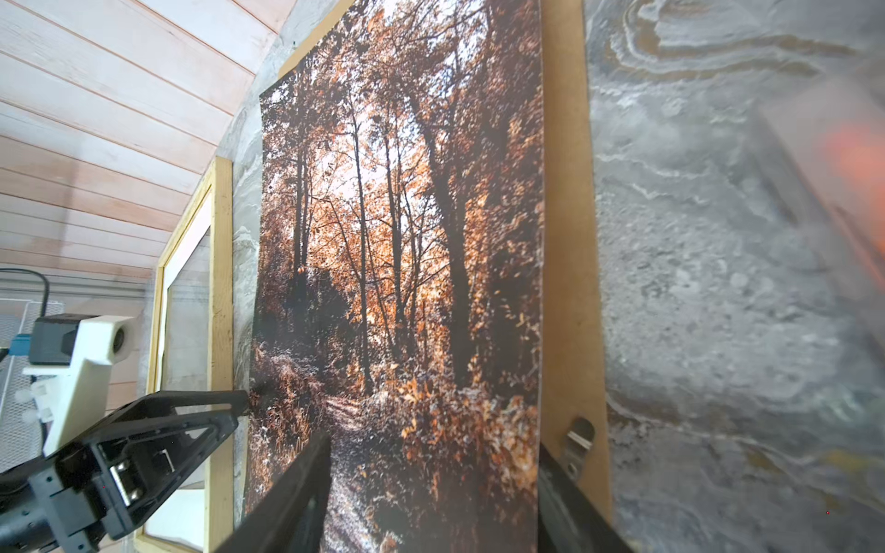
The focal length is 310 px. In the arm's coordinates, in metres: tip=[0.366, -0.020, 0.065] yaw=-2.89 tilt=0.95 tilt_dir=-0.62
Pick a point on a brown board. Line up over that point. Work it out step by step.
Brown board: at (398, 325)
Where the gripper would land: (488, 420)
Error right in the image: about -0.056 m
Error up in the image: about 0.037 m
Image right, in the arm's axes = (cos(yaw), sin(yaw)) = (cos(-2.89), sin(-2.89)) = (-0.969, -0.249)
Image up, in the arm's axes = (-sin(yaw), cos(yaw)) = (0.249, -0.969)
Move = error right * image right + error up * image up = -0.056 * (-0.969, -0.249) + 0.037 * (0.249, -0.969) = (0.063, -0.022) m
Target = tip + move = (0.366, -0.020) + (0.063, -0.022) = (0.429, -0.042) m
Distance to move = sqrt(0.063^2 + (-0.022)^2) = 0.067 m
Already lined up (within 0.02 m)? 0.067 >= 0.02, so no
